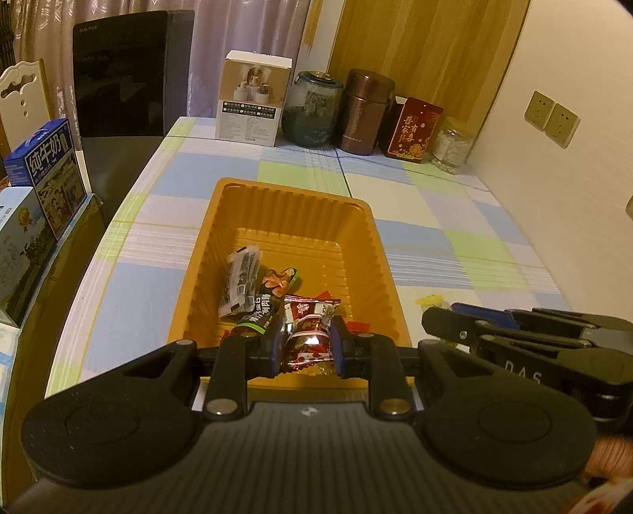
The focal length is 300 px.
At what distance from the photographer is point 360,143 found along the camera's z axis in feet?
2.158

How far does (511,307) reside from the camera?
1.355ft

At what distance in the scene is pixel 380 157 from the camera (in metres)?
0.697

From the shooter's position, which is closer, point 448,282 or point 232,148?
point 448,282

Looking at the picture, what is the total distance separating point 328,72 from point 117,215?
0.558 meters

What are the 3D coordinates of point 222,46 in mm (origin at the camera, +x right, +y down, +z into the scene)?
(-432, -1029, 1184)

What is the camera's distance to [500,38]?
0.530m

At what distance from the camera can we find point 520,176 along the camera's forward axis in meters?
0.617

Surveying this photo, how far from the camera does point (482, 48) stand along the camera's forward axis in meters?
0.562

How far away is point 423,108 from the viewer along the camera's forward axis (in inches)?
23.91

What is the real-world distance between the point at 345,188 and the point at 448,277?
255 millimetres

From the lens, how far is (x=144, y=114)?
0.681 m

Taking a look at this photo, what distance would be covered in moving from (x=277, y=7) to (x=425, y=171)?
1.126 metres

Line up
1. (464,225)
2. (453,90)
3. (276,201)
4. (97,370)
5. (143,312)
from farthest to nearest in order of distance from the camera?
(453,90), (464,225), (276,201), (143,312), (97,370)

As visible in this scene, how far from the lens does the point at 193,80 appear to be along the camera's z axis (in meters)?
1.280

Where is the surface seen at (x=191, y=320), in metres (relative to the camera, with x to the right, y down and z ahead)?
(-0.100, 0.059, 0.235)

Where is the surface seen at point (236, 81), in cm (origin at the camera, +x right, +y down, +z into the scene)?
(-14.0, -33.1, 50.0)

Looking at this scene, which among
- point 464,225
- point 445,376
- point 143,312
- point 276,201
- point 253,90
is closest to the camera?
point 445,376

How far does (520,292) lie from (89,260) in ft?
3.878

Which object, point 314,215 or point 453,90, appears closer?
point 314,215

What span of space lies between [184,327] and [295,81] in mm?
551

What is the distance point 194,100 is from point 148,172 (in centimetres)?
116.9

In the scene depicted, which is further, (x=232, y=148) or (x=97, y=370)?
(x=232, y=148)
